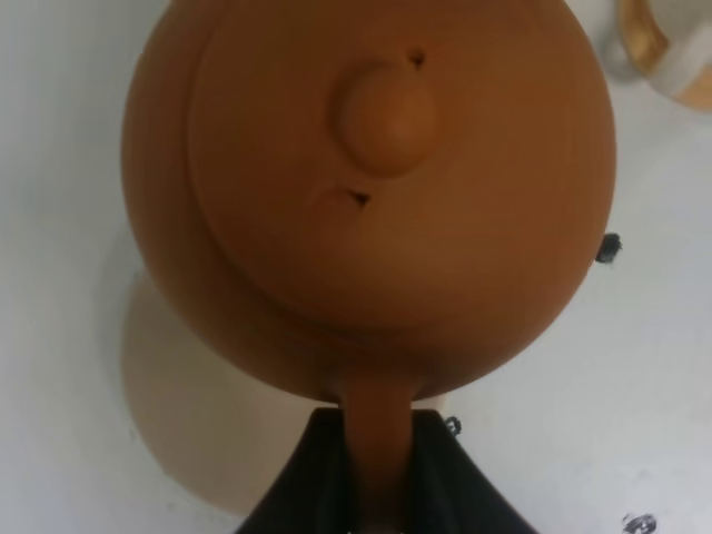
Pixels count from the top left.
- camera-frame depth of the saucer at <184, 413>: 0.240 m
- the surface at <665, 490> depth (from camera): 0.215 m
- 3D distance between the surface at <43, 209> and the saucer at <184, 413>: 0.092 m
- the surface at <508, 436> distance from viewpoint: 0.224 m
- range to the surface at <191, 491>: 0.239 m
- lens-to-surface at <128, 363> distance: 0.245 m
